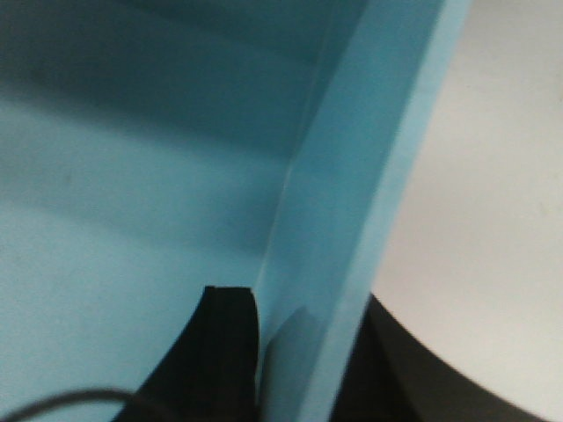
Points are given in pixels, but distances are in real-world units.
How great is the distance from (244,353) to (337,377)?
23mm

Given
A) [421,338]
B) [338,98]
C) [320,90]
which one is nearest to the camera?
[338,98]

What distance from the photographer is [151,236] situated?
0.182 metres

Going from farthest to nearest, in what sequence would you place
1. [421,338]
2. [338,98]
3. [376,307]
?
[421,338], [338,98], [376,307]

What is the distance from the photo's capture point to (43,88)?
0.170 meters

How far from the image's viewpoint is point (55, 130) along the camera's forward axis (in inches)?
6.87

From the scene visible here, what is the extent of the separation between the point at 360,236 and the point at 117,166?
13.7cm

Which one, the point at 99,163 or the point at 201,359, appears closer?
the point at 201,359

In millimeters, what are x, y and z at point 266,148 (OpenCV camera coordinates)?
(-6, -19, 173)

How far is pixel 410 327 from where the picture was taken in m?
0.227

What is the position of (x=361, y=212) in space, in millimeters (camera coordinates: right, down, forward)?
(13, 2, 67)

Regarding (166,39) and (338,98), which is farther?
(166,39)

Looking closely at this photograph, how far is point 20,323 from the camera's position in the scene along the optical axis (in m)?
0.177

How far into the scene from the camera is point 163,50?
18.1cm

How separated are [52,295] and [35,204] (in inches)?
1.55

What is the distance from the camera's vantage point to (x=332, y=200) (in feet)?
0.302

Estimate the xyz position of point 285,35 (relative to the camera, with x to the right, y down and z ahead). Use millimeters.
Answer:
(2, -60, 163)

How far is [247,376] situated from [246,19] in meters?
0.131

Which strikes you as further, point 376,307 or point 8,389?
point 8,389

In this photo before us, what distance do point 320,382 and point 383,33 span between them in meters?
0.065

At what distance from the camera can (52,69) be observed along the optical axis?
0.561ft

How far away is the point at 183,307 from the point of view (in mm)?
178

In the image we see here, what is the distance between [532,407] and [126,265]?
0.730ft
